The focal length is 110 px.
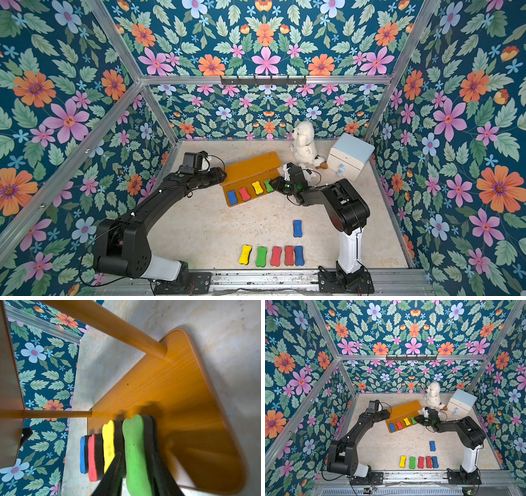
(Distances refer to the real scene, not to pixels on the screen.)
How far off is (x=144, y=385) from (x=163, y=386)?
0.030 m

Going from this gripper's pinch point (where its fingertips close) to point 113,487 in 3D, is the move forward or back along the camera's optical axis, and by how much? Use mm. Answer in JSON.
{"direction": "back", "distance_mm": 26}

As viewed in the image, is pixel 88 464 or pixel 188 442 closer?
pixel 188 442

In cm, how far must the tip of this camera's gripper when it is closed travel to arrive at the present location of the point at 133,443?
1.7

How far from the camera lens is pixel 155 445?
114mm

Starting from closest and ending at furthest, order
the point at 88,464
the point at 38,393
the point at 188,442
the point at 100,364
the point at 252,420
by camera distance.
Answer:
the point at 252,420 → the point at 188,442 → the point at 88,464 → the point at 100,364 → the point at 38,393

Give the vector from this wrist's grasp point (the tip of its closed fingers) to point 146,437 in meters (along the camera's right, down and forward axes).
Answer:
(0.012, -0.012, 0.013)

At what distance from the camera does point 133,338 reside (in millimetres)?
94

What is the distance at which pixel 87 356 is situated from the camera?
41.2cm

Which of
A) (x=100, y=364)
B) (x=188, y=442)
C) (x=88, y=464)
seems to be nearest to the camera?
(x=188, y=442)

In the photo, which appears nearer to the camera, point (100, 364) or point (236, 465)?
point (236, 465)

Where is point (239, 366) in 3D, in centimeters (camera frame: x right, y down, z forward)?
(7.9, -2.1, 7.6)

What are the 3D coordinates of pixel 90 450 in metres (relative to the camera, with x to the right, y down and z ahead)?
(-0.073, 0.090, 0.205)

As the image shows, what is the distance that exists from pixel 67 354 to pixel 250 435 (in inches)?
29.86

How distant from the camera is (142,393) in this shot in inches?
5.65

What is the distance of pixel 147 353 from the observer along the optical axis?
0.365 feet

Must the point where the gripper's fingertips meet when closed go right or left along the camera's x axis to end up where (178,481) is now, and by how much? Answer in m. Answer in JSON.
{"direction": "right", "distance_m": 0.039}

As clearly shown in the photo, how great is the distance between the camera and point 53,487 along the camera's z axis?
0.610m

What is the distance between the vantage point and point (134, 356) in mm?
176

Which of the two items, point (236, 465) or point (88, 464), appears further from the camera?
point (88, 464)

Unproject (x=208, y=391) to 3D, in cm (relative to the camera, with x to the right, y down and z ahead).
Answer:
(6.1, -0.5, 8.4)

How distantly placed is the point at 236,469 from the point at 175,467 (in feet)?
0.145

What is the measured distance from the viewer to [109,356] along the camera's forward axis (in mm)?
255

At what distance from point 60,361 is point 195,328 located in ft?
2.273

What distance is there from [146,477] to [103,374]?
22.2cm

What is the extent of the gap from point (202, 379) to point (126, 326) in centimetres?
7.4

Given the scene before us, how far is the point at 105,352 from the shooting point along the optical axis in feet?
0.894
